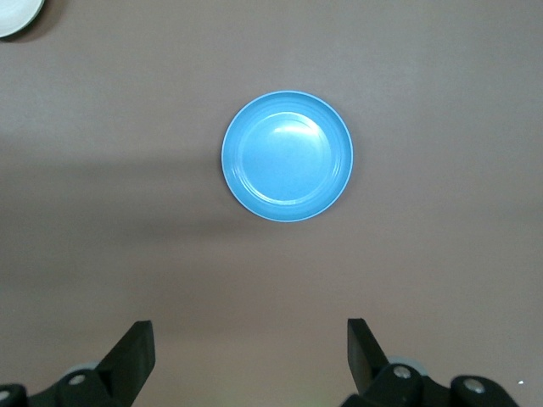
In reality, the blue plate is 20 cm wide.
Along the camera's viewing axis, the blue plate is 51 cm out.
